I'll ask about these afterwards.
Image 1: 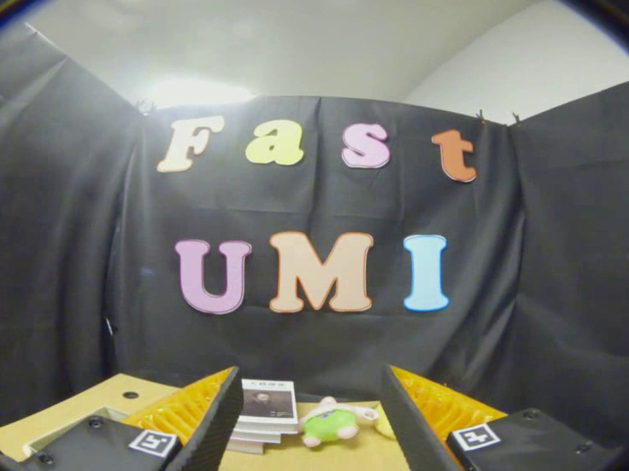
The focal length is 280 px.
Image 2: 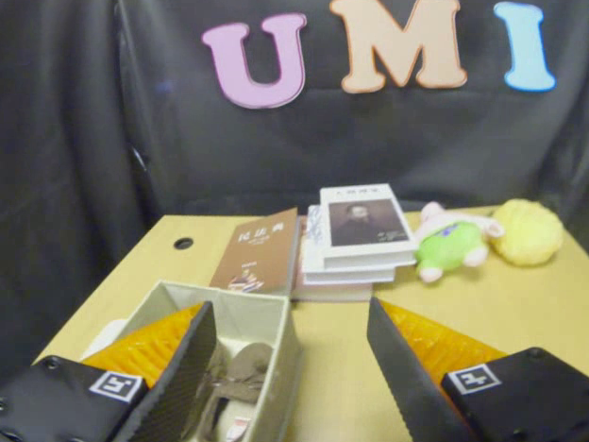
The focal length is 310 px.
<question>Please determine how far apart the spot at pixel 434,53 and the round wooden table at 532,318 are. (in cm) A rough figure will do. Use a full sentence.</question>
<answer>A straight line from the spot at pixel 434,53 to the round wooden table at 532,318 would be 78 cm long.</answer>
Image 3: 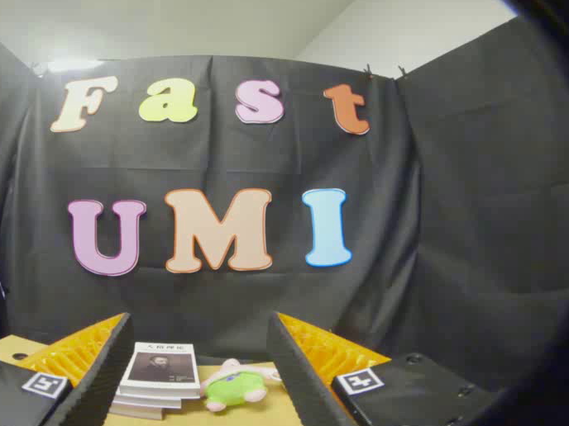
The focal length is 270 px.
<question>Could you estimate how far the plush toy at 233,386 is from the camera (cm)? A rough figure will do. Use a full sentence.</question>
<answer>The depth of the plush toy at 233,386 is 46 cm.</answer>
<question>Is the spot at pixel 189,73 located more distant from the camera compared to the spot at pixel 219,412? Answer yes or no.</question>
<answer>yes</answer>
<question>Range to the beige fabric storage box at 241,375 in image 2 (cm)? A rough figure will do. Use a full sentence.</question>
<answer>Seen from the camera, the beige fabric storage box at 241,375 in image 2 lies at a depth of 42 cm.</answer>
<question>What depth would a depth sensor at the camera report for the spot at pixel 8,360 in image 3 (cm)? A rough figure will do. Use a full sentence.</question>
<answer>The spot at pixel 8,360 in image 3 has a depth from the camera of 34 cm.</answer>
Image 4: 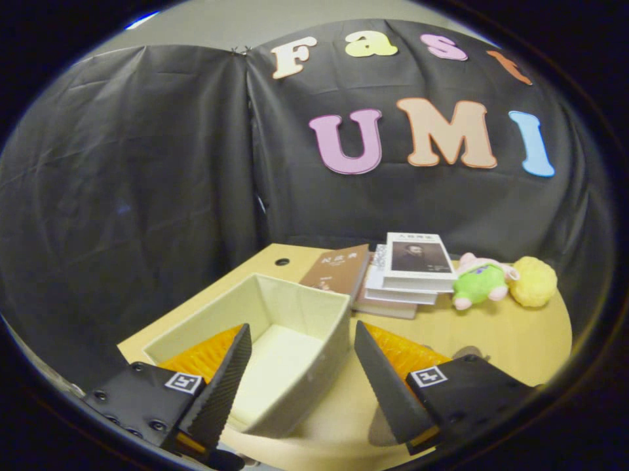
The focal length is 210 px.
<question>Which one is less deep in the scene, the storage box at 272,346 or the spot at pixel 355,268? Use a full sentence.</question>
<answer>Measured from the camera, the closer of the storage box at 272,346 and the spot at pixel 355,268 is the storage box at 272,346.</answer>
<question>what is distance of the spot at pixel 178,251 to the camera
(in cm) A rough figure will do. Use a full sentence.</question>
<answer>The spot at pixel 178,251 sits 76 cm from the camera.</answer>
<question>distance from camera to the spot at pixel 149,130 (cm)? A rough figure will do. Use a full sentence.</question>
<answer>The z-distance from the camera to the spot at pixel 149,130 is 57 cm.</answer>
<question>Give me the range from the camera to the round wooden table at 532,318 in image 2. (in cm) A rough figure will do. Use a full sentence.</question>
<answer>By my estimate, the round wooden table at 532,318 in image 2 is 42 cm from the camera.</answer>
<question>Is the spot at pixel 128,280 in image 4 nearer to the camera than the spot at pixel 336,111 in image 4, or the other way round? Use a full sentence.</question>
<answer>Of the spot at pixel 336,111 in image 4 and the spot at pixel 128,280 in image 4, the camera is closer to the spot at pixel 128,280 in image 4.</answer>
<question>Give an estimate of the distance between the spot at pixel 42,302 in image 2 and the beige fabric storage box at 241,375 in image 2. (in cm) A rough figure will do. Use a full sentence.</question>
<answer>The actual distance between the spot at pixel 42,302 in image 2 and the beige fabric storage box at 241,375 in image 2 is close to 70 cm.</answer>
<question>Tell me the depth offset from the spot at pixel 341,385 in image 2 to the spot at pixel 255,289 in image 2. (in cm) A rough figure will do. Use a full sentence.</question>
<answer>The range offset of the spot at pixel 255,289 in image 2 beyond the spot at pixel 341,385 in image 2 is 12 cm.</answer>
